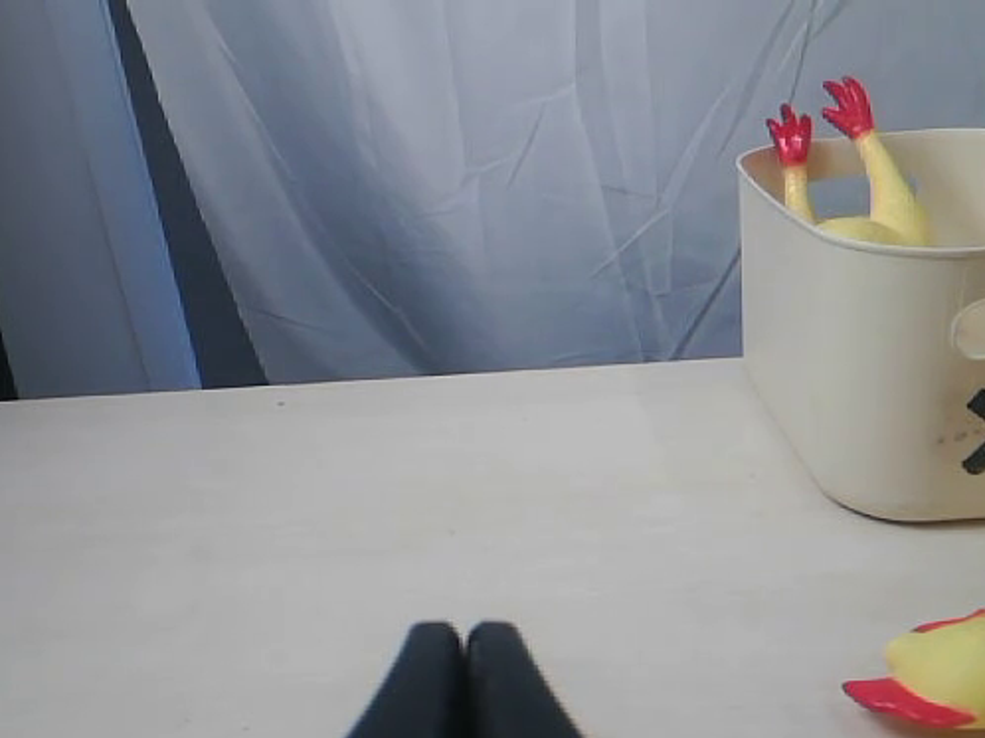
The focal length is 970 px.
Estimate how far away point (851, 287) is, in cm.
45.7
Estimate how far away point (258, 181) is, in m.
0.906
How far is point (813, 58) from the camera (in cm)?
73.7
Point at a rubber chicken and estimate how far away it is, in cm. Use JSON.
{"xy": [980, 671], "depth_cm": 35.9}
